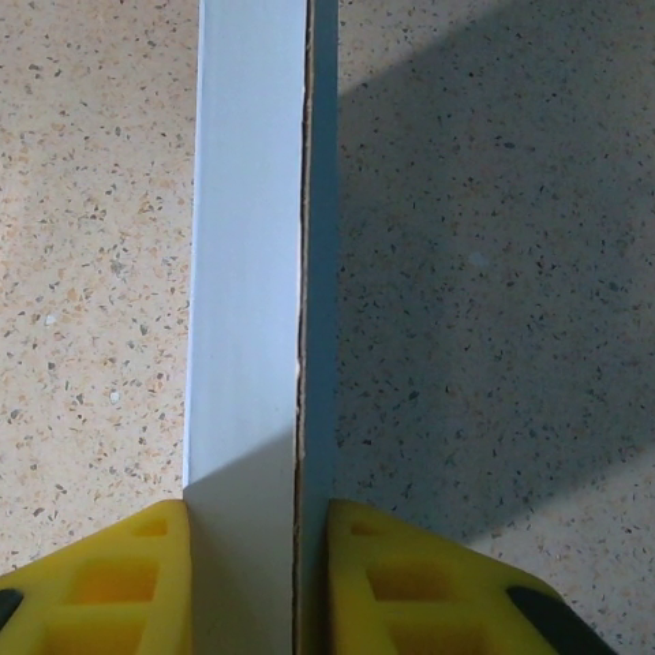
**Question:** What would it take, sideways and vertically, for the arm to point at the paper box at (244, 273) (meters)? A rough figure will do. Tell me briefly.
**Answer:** Centering the claw on the paper box at (244, 273) means moving it 0.00m left and 0.04m up.

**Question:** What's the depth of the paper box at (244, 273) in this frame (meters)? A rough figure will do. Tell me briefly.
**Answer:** In camera coordinates, the paper box at (244, 273) has a depth of 0.09m.

